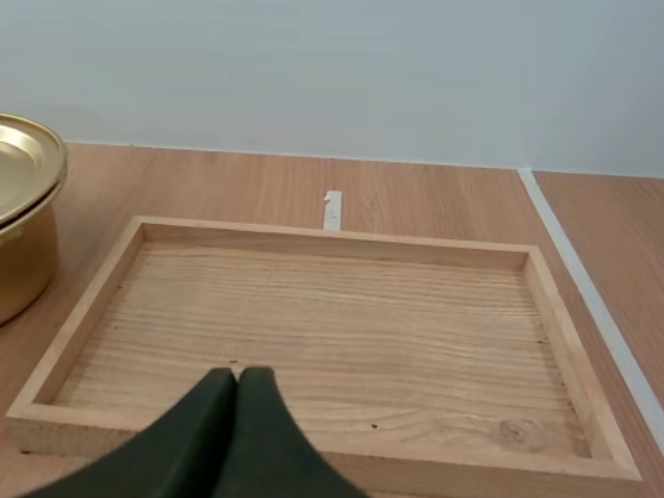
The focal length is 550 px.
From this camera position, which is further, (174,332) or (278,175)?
(278,175)

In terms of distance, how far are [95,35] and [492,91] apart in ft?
1.06

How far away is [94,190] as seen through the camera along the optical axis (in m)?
0.42

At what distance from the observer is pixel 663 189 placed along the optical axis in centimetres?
46.8

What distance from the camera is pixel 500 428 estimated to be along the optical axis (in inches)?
9.98

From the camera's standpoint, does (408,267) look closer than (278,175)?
Yes

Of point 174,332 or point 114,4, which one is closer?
point 174,332

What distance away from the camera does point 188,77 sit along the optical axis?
1.462ft

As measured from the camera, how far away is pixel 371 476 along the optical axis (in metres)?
0.23

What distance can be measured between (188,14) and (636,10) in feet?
1.10

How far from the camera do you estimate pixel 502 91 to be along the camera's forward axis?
1.461 feet

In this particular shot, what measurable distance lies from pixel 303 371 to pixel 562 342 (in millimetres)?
133

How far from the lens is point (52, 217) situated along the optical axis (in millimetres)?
308

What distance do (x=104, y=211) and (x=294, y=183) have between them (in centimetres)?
14.9

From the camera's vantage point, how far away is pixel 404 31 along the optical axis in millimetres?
419

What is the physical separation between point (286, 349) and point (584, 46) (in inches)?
12.99

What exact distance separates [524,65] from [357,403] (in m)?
0.31

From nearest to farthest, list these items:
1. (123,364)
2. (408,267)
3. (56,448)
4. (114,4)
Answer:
1. (56,448)
2. (123,364)
3. (408,267)
4. (114,4)

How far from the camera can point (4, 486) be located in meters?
0.22

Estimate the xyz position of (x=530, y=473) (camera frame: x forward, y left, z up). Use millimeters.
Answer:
(221, -79, -90)

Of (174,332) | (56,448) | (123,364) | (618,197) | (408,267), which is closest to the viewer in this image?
(56,448)

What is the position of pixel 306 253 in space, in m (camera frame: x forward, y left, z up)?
(0.349, 0.017, -0.003)

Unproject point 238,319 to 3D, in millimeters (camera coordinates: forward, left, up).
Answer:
(300, 52, -39)
